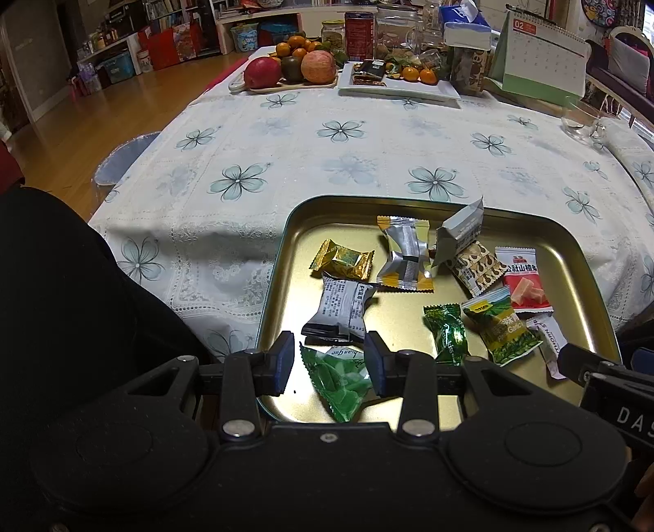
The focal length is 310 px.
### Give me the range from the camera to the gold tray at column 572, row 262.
25.4 cm

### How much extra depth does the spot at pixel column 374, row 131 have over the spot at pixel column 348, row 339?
21.2 cm

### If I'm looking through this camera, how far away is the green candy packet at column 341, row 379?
18.8 cm

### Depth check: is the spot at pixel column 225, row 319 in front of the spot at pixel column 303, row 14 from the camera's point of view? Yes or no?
Yes

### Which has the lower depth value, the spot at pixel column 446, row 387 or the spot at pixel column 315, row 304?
The spot at pixel column 446, row 387

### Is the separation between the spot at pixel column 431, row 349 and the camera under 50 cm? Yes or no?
Yes

